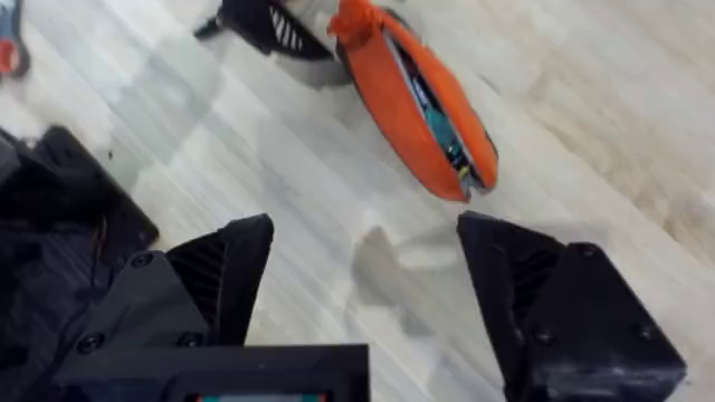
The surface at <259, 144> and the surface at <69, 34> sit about 30.1 centimetres from each other.
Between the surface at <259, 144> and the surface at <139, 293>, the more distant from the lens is the surface at <259, 144>.
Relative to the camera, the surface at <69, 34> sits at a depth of 52.2 centimetres.
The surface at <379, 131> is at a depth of 44.5 centimetres.
